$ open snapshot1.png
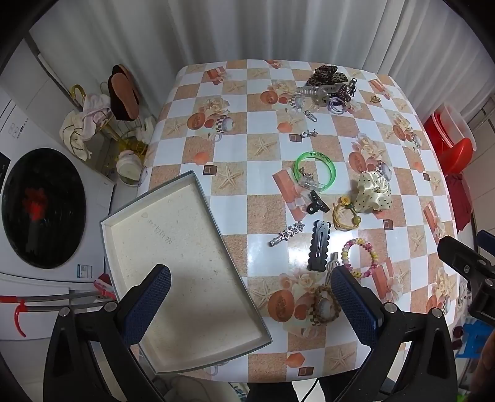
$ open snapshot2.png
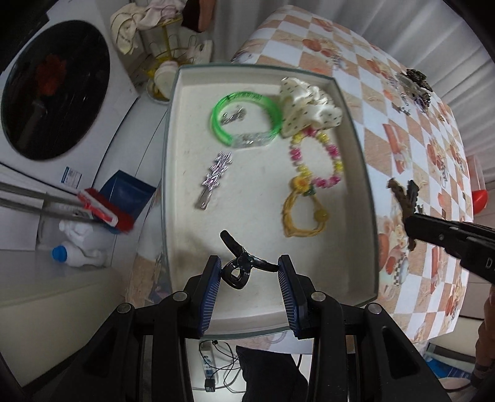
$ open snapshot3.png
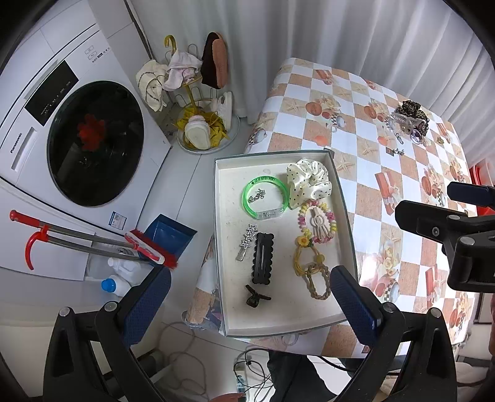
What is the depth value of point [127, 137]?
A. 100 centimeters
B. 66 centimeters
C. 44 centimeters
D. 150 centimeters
B
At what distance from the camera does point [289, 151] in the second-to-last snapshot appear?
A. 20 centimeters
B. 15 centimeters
A
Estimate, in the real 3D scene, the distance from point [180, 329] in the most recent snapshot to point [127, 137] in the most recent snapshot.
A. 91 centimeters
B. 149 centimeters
A
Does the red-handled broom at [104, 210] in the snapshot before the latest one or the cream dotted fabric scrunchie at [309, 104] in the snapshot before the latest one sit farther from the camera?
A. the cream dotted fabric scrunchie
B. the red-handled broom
B
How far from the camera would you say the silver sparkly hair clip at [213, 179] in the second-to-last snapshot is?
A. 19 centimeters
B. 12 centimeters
A
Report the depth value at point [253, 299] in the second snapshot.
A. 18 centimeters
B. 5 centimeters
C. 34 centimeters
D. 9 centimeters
A
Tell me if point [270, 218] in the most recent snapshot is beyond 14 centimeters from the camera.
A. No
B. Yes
B
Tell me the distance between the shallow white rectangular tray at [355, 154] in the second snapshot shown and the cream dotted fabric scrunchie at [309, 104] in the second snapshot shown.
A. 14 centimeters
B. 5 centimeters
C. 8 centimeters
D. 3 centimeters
C
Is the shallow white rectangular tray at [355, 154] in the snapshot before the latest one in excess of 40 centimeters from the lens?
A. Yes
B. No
B
